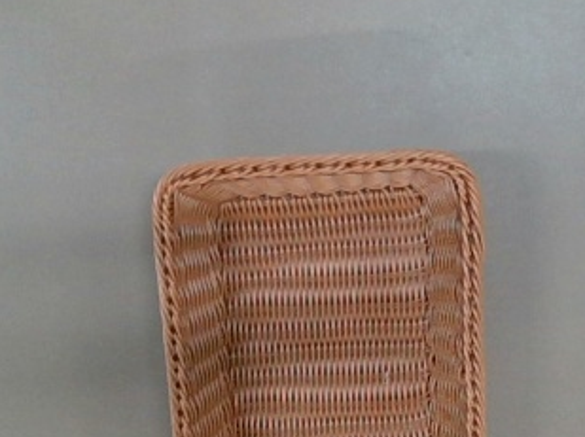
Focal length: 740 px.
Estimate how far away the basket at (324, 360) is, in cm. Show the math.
Physical span ≈ 24.6 cm
Edge pixels: (166, 374), (482, 362)
Span in the image = √((482 - 166)² + (374 - 362)²) = 316 px
Depth = focal length × physical span / span in the image = 740 × 24.6 / 316 = 57.6 cm
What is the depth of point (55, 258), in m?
0.62
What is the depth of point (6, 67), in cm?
59.6
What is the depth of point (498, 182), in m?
0.60
